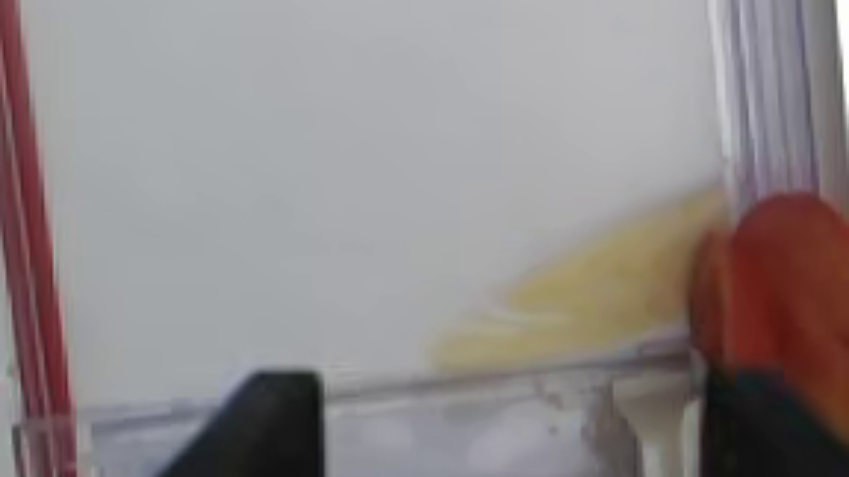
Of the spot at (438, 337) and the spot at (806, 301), the spot at (806, 301) is higher.
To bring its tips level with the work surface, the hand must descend 20.8 cm.
